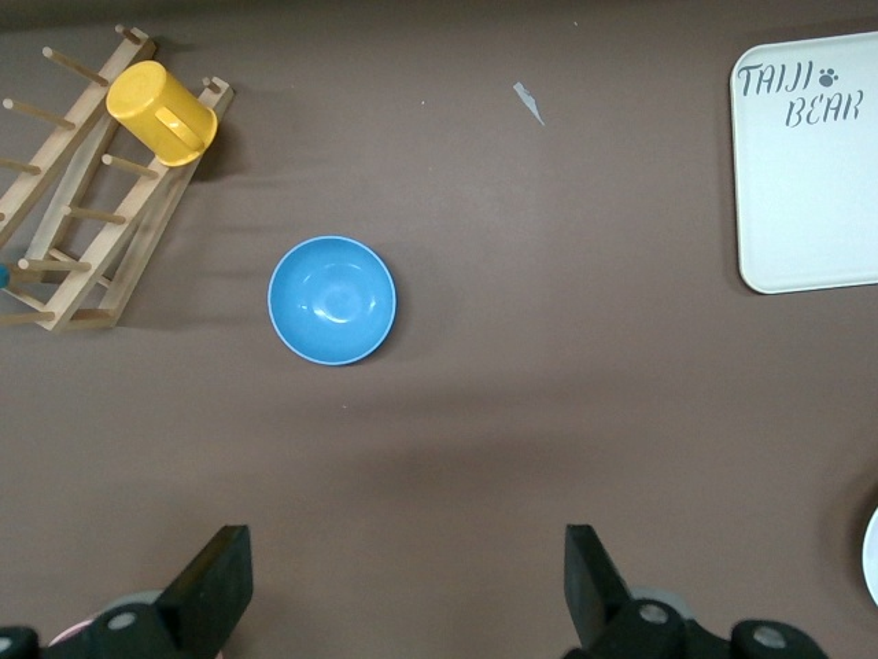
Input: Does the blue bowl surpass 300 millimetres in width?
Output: Nope
